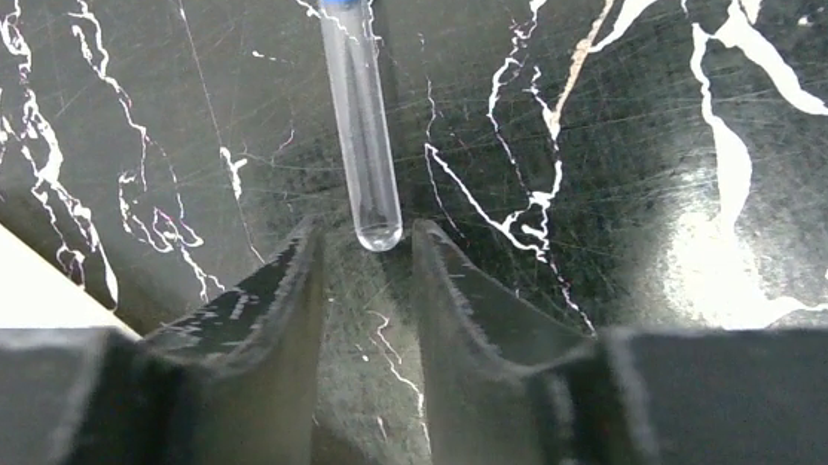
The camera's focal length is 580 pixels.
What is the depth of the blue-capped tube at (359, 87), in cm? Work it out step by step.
Real size ≈ 1.3 cm
Edge pixels: (332, 92), (379, 84)
Size in pixels = √((379 − 332)² + (92 − 84)²) = 48 px
Depth = focal length × real size / size in pixels = 580 × 1.3 / 48 = 15.7 cm
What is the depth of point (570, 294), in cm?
14.3
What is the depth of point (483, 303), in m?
0.090
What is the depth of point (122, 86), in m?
0.194
